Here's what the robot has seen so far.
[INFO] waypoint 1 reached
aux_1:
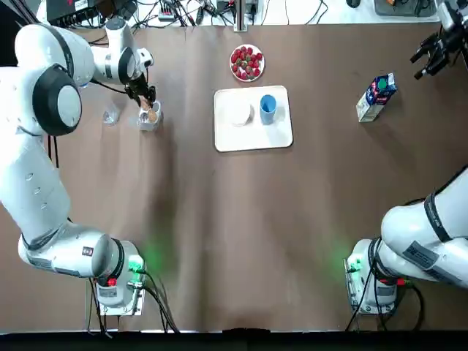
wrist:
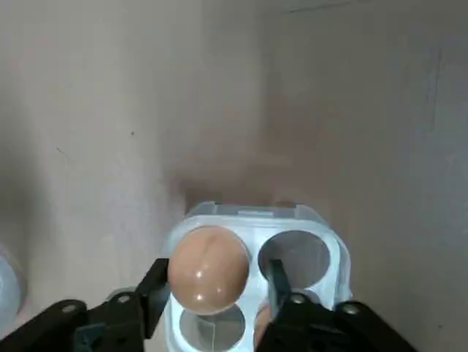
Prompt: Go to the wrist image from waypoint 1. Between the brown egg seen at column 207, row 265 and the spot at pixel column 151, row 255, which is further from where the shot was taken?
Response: spot at pixel column 151, row 255

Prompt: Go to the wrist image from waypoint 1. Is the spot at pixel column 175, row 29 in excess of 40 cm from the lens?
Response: no

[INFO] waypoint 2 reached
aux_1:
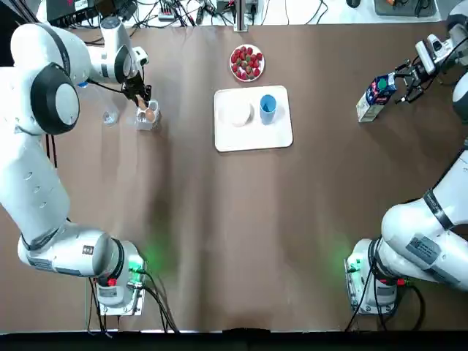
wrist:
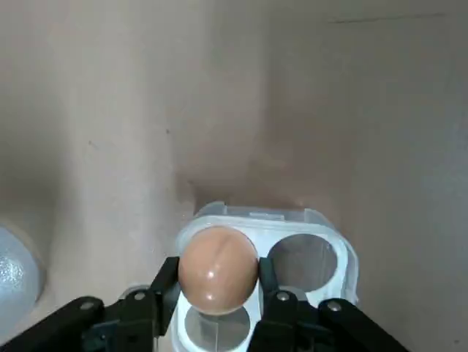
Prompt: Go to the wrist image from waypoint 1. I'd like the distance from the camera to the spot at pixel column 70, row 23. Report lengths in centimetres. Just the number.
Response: 16.6

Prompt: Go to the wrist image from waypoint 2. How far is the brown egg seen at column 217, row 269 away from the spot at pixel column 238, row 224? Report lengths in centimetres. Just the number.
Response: 3.4

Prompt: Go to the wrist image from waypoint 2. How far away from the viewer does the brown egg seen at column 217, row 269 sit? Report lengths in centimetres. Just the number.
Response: 12.9

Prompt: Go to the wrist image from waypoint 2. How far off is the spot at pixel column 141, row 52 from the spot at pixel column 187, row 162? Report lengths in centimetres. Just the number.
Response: 7.2

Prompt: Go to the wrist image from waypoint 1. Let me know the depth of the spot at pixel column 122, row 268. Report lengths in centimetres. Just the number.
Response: 20.4

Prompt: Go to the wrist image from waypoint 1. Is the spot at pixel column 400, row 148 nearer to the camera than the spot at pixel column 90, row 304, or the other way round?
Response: spot at pixel column 400, row 148

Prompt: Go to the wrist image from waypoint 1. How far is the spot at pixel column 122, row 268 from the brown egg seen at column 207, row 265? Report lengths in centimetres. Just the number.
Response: 10.3

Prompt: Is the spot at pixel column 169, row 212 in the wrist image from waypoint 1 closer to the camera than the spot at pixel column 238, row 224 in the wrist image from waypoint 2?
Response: no

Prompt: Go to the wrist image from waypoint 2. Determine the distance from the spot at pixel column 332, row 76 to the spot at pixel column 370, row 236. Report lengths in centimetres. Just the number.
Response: 10.6

